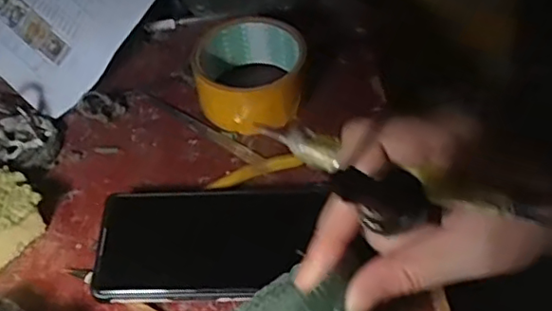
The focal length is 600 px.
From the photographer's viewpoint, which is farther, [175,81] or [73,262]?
[175,81]

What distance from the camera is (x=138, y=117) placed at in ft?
1.612

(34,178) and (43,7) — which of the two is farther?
(43,7)

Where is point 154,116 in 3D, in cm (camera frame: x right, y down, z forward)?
(-9.9, -3.1, 49.1)

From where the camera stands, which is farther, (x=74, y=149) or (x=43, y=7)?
(x=43, y=7)

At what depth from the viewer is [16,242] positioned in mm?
397

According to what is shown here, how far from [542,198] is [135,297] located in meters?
0.231

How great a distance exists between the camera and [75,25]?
511 mm

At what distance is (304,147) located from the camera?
0.271 m

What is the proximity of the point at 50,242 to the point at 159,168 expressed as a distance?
0.093 m

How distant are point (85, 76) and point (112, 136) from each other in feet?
0.191

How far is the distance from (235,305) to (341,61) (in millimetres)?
255

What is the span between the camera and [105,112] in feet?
1.595

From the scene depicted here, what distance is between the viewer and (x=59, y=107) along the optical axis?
0.490 metres

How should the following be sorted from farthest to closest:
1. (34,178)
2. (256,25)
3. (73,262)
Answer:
(256,25) > (34,178) > (73,262)

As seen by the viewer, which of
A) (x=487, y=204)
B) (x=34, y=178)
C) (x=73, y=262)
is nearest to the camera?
(x=487, y=204)

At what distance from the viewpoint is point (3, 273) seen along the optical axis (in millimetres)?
388

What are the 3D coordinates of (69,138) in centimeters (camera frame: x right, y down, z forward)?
(-16.3, -1.2, 47.7)

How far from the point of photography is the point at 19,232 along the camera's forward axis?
397 millimetres

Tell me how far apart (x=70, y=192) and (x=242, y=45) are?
7.12 inches

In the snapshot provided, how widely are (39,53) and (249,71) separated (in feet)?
0.582

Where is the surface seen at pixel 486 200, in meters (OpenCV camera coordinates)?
(0.085, 0.019, 0.243)

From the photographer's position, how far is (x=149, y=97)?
50.7 cm
